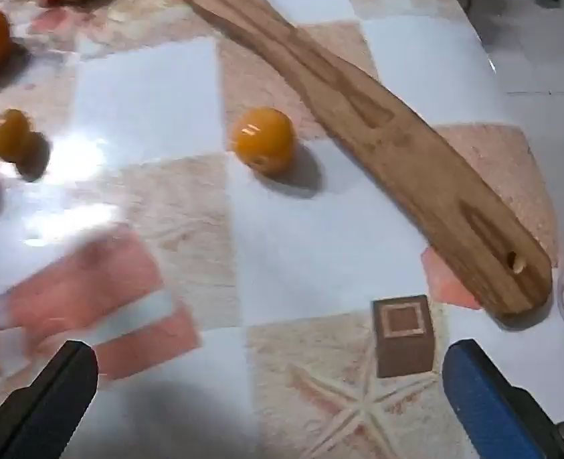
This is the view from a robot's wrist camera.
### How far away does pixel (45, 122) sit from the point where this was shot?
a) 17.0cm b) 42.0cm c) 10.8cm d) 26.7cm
a

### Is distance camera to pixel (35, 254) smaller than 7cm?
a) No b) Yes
a

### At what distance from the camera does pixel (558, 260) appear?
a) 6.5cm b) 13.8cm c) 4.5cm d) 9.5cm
b

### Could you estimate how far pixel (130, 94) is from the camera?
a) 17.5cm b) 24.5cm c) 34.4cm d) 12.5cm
a

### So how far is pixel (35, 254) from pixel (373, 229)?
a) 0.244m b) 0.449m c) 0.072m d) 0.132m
d

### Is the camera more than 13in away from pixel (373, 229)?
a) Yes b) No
b

